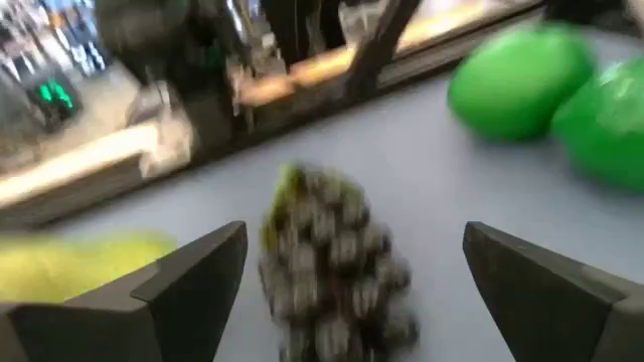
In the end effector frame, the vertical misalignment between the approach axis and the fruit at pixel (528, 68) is 5.4cm up.
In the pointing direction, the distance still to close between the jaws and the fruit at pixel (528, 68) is 10.6cm.
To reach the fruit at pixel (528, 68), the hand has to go right.
